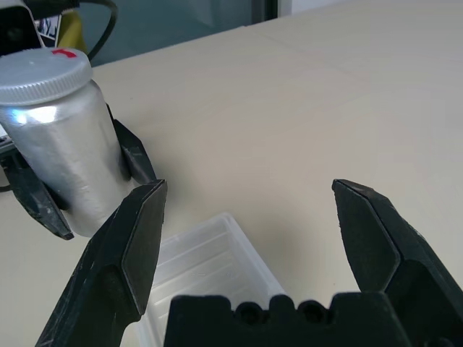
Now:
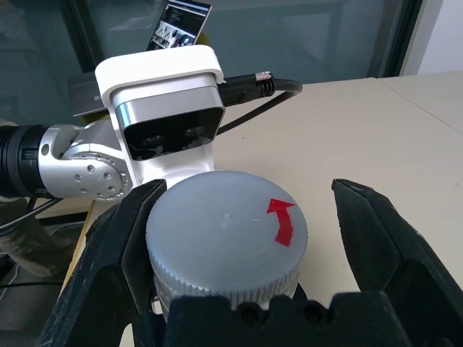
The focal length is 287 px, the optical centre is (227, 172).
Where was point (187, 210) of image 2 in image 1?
[20, 73]
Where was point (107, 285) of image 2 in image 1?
on the gripper
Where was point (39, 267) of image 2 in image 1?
out of view
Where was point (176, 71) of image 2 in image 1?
out of view
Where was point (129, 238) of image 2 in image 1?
on the gripper
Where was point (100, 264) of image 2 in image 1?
on the gripper
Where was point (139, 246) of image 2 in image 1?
on the gripper
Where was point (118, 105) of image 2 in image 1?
out of view
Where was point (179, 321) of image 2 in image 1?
on the gripper
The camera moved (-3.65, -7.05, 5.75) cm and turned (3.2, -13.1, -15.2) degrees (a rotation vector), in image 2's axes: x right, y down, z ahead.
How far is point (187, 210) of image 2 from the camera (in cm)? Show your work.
In image 1: (20, 73)
Lens distortion: small
With the camera's turn undone = (20, 73) rotated by (-3.2, 13.1, 15.2) degrees = (135, 64)
Disparity in y = 64 - 210 = -146 px
Pixels from centre = 64 - 172 = -108 px
Depth = (focal length * move down - pixels from centre * move ahead) / disparity = (287 * (-7.05) - (-108) * 5.75) / (-146) = (-2023.35 - (-621)) / (-146) = -1402.35 / (-146) = 9.6 cm
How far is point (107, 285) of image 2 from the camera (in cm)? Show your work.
In image 1: it moves with the camera, so can't triangulate
Estimated depth: about 7.3 cm
